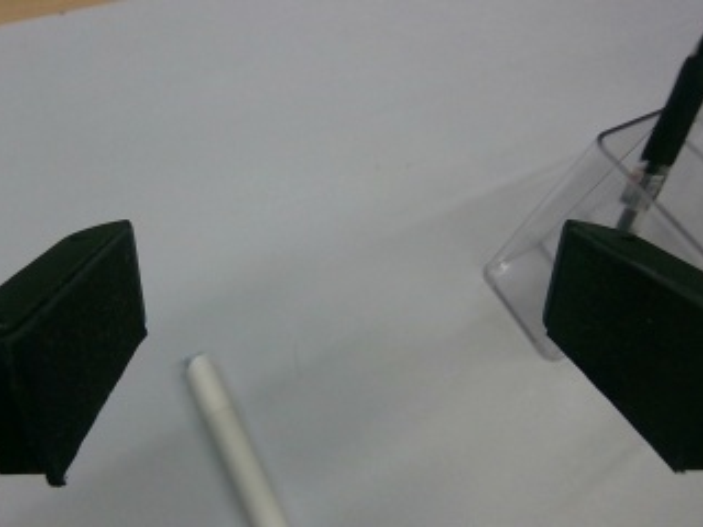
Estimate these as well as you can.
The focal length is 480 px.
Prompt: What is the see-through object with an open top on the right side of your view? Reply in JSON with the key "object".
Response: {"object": "clear plastic container"}

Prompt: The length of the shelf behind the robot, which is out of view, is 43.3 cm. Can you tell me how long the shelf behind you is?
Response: The shelf behind me is 43.3 cm long.

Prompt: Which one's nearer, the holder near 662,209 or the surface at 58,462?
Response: The surface at 58,462

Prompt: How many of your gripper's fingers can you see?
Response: Two fingers

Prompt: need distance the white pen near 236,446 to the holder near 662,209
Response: ~181 millimeters

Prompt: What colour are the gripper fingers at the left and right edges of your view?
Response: The gripper fingers are black.

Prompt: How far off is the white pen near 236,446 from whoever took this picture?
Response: ~195 millimeters

